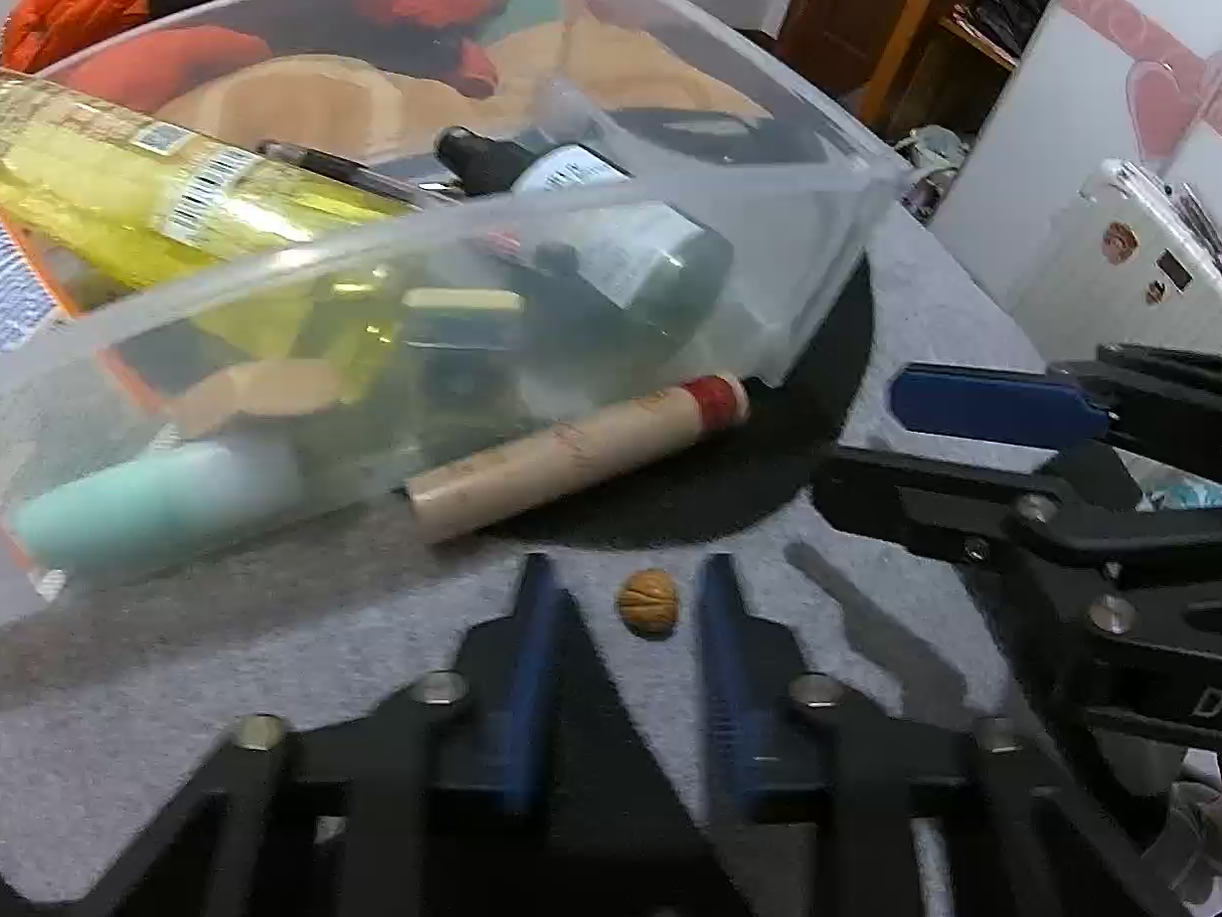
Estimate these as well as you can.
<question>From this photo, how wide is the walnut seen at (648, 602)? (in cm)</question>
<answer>1.3 centimeters.</answer>
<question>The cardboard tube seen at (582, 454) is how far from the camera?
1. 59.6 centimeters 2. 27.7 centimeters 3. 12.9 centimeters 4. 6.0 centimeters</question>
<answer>3</answer>
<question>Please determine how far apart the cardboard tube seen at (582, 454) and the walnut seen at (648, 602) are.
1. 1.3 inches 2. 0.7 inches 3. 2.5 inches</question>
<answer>1</answer>
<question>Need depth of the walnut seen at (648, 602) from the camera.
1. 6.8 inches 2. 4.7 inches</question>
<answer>2</answer>
